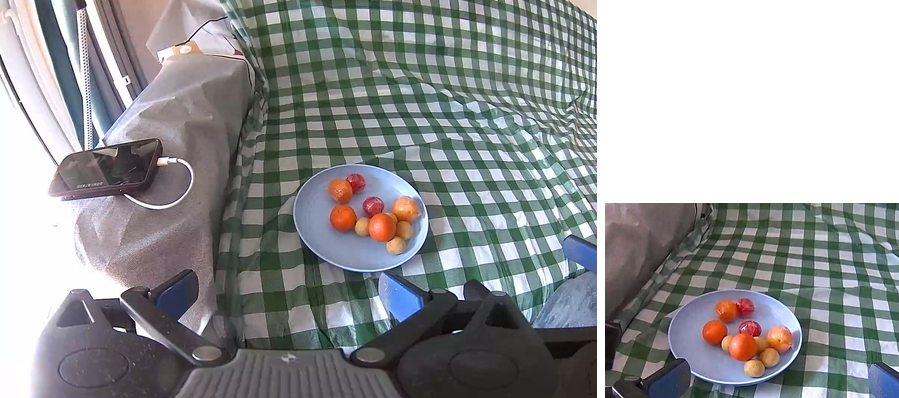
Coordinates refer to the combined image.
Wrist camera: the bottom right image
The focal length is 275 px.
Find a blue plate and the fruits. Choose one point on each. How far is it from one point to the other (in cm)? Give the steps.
Blue plate: pixel (694, 345), depth: about 38.8 cm
Fruits: pixel (746, 336), depth: about 36.4 cm
Gap in the image plane: about 8.3 cm
Depth gap = 38.8 - 36.4 = 2.4 cm
Straight-line distance = sqrt(gap in the image plane^2 + depth gap^2) = sqrt(8.3^2 + 2.4^2) = 8.6 cm
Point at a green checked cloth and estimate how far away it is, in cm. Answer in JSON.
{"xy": [856, 273], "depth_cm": 60.2}
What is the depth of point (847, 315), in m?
0.489
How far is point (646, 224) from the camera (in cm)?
45.8
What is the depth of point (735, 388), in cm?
34.7
